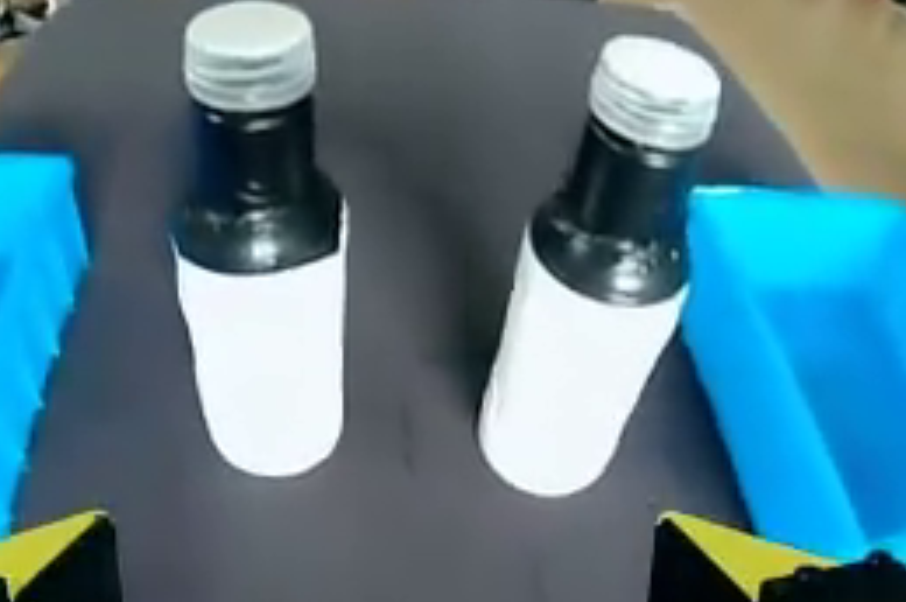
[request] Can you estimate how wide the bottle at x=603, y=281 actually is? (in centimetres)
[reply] 6.1 cm
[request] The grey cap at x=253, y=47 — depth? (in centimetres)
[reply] 19.9 cm
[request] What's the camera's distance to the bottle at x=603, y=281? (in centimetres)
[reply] 24.2 cm
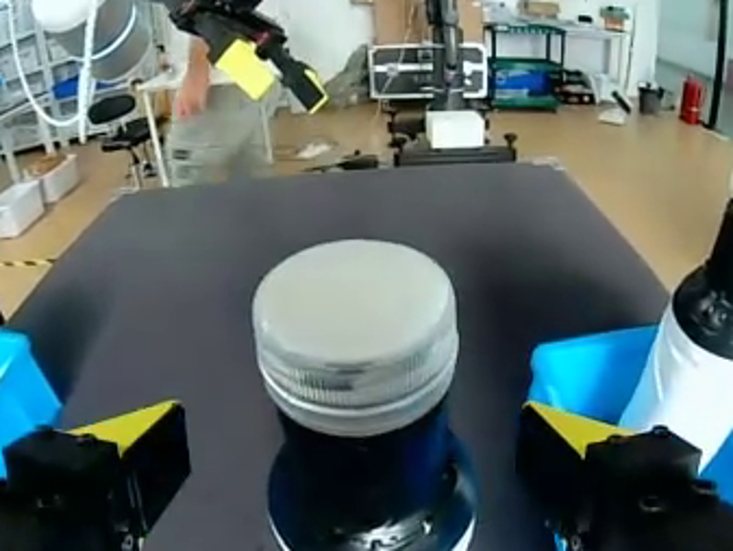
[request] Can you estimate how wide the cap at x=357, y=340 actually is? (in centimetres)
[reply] 3.6 cm
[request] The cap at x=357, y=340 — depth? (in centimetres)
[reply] 7.7 cm
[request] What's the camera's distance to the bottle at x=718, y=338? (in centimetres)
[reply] 14.7 cm
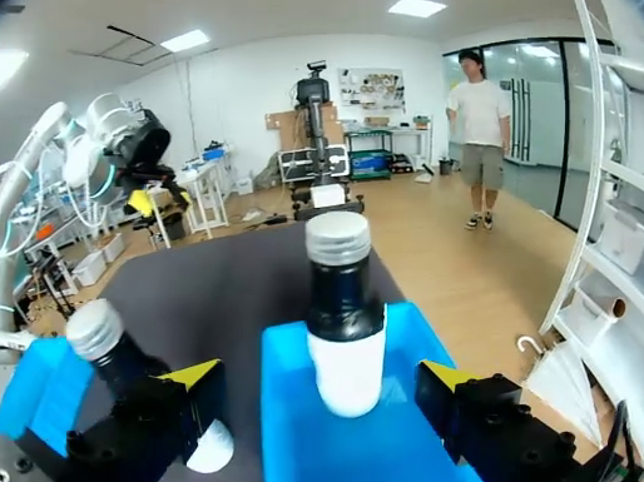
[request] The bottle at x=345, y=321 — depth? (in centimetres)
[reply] 17.6 cm
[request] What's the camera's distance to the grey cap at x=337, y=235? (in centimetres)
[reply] 15.1 cm
